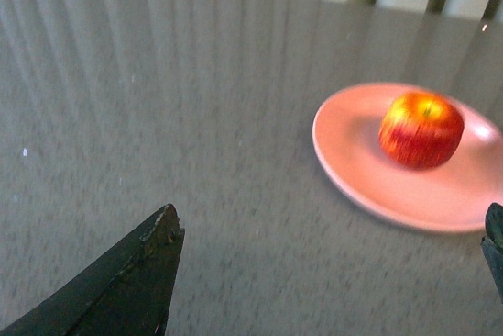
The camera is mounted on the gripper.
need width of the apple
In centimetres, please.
Close to 6.7 cm.
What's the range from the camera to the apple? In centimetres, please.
About 30.3 cm from the camera.
